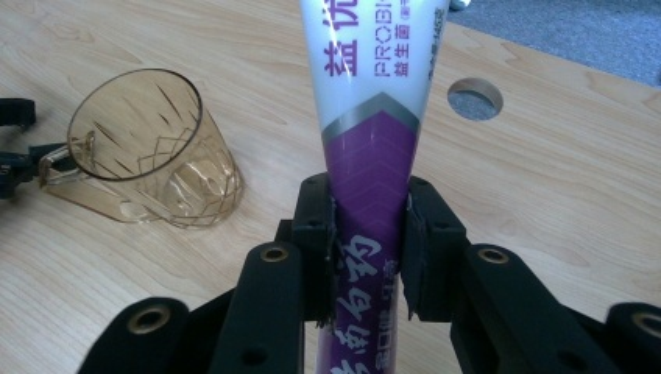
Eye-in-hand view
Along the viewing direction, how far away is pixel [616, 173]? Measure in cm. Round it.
~27 cm
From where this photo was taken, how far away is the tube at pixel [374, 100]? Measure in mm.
~79 mm
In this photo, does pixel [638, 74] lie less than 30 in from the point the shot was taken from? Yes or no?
No
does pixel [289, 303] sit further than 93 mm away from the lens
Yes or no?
No
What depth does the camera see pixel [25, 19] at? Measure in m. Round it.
~0.38 m
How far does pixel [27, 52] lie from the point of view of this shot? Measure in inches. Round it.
~14 in
